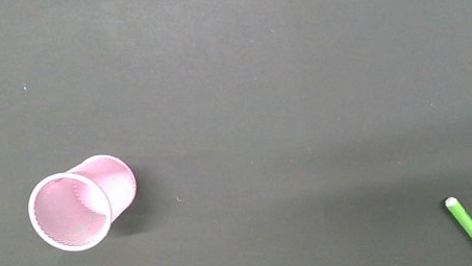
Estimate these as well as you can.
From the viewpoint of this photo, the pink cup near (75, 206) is 50.4 centimeters away.
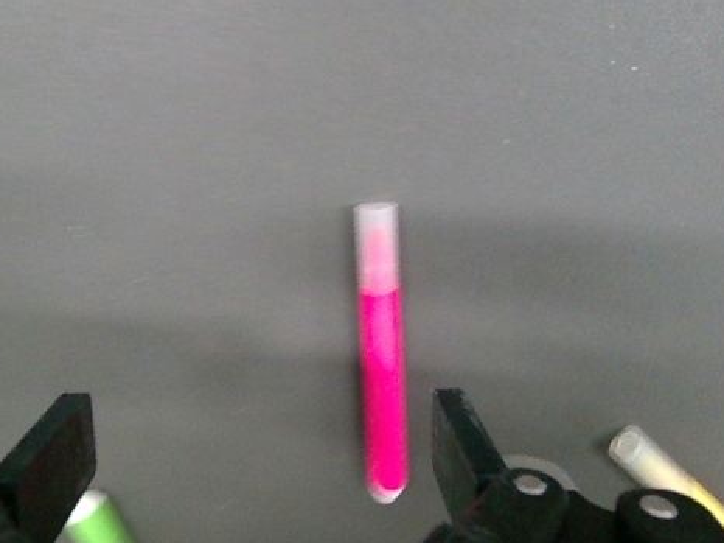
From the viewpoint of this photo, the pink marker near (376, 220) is 24.5 centimeters away.
